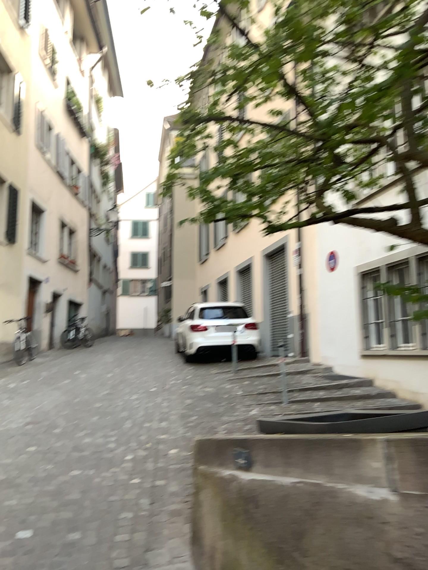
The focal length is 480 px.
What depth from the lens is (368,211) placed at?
2.48 meters

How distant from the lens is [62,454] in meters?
4.14

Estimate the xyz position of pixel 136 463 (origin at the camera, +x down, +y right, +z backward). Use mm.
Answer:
(1483, -650, -3930)

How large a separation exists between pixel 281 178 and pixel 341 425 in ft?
3.94

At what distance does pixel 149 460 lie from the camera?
3977mm

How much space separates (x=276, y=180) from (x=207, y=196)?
39cm

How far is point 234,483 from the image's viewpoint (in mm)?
2150

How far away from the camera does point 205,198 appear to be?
2.54 metres

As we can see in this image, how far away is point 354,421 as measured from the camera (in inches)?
89.6

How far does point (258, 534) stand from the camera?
77.0 inches

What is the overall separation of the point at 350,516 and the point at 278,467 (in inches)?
16.2

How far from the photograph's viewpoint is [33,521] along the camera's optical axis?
2959 mm

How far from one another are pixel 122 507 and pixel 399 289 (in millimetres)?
2234

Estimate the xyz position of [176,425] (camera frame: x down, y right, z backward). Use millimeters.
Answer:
(1481, -405, -4973)

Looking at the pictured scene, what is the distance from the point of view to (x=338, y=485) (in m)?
1.55

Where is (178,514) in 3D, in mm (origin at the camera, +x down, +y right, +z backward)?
(1453, -230, -2996)
